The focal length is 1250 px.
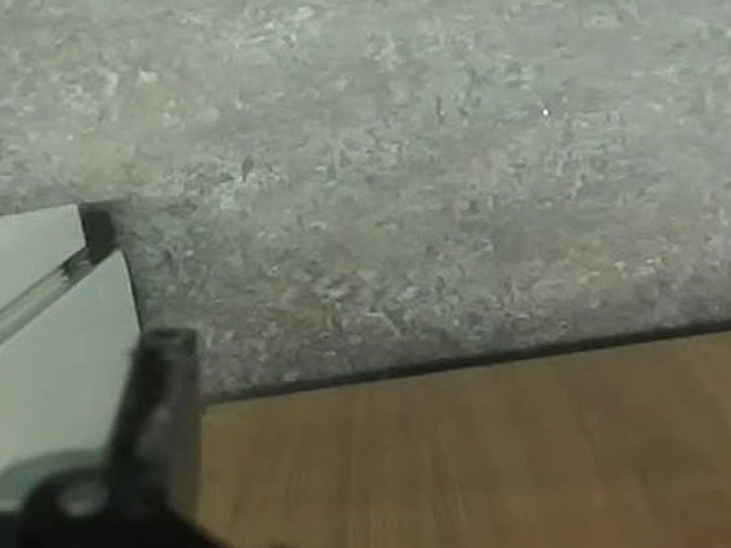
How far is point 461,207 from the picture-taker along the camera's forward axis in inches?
44.24

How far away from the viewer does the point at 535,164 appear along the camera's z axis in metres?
1.11

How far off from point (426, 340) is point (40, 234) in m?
0.38

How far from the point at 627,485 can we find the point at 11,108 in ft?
2.31

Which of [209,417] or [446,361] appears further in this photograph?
[446,361]

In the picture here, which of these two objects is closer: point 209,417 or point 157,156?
point 209,417

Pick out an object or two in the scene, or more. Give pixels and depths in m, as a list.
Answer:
- floor [386,21]: 1.108 m

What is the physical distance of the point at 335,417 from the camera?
958 millimetres

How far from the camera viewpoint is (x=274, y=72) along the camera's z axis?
1.12 m

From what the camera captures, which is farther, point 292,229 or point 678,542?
point 292,229

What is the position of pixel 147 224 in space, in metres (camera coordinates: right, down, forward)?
(-0.204, -0.046, 1.157)

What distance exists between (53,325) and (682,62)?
575 mm

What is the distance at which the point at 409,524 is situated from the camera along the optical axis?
2.376 feet

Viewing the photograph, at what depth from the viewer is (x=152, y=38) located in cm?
113.2

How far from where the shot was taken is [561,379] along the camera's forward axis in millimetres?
954

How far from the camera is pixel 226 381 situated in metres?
1.17

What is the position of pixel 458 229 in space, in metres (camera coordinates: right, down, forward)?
(0.082, -0.040, 1.127)

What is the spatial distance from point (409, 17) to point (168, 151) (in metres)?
0.25
